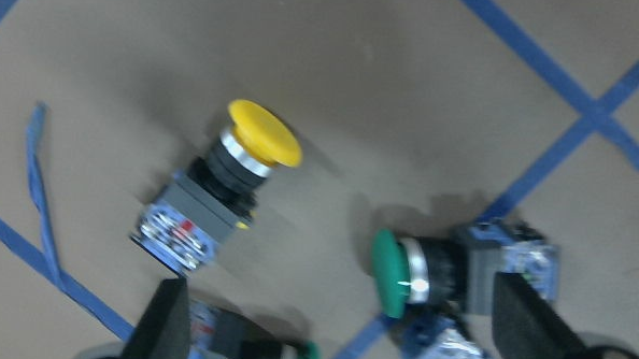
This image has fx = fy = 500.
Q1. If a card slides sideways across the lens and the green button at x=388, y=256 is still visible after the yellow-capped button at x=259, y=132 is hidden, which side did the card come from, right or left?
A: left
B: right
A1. A

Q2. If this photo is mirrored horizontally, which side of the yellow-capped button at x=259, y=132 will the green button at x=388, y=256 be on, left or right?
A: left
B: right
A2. A

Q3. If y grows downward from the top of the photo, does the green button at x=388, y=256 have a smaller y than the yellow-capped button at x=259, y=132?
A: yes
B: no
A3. B

